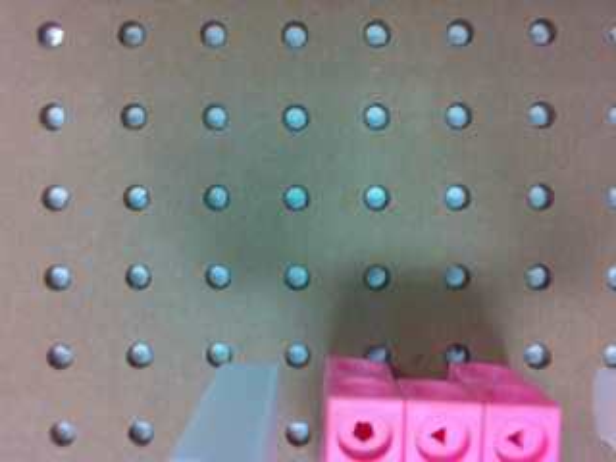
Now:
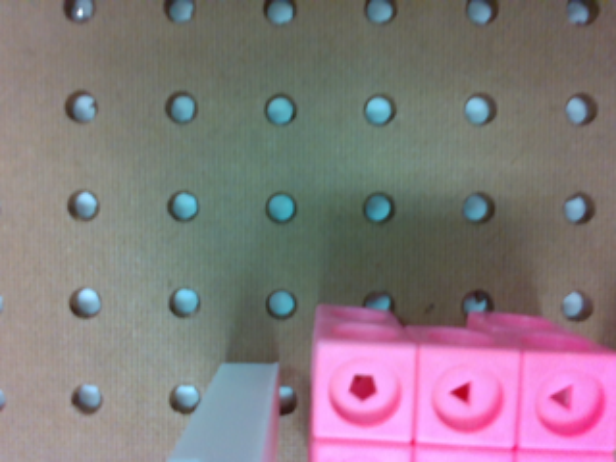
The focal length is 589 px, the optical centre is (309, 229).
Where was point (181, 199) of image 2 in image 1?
[216, 270]
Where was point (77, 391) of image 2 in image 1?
[133, 427]
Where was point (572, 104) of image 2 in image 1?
[534, 192]
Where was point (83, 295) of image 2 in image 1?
[137, 349]
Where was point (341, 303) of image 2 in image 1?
[346, 354]
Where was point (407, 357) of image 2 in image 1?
[396, 409]
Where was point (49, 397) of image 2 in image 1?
[109, 432]
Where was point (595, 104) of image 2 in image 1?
[552, 193]
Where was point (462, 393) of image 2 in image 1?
[440, 435]
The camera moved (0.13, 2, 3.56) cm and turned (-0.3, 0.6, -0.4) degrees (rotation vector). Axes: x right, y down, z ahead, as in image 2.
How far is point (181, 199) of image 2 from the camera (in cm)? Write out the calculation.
In image 1: (216, 270)
Lens distortion: small
With the camera's turn undone = (216, 270) rotated by (0.3, -0.6, 0.4) degrees = (209, 266)
Shift in y = 266 - 199 = 67 px
Pixels from centre = 266 - 229 = 37 px
Depth = (focal length * move down - pixels from centre * move ahead) / shift = (589 * 2 - 37 * 3.56) / 67 = (1178 - 131.72) / 67 = 1046.28 / 67 = 15.6 cm
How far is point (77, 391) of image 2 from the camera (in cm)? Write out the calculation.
In image 1: (133, 427)
Lens distortion: small
With the camera's turn undone = (133, 427) rotated by (0.3, -0.6, 0.4) degrees = (125, 423)
Shift in x = 125 - 77 = 48 px
Pixels from centre = 125 - 309 = -184 px
Depth = (focal length * move right - pixels from centre * move ahead) / shift = (589 * 0.13 - (-184) * 3.56) / 48 = (76.57 - (-655.04)) / 48 = 731.61 / 48 = 15.2 cm
